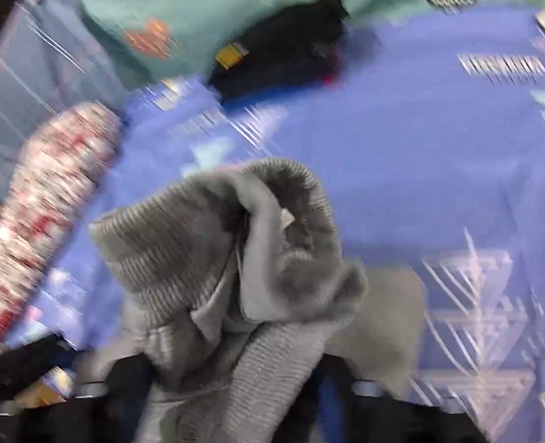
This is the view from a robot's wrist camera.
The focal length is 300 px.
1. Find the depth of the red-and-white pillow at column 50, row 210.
24.0 inches
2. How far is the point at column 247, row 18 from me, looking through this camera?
23.4 inches
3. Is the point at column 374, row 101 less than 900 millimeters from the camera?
yep
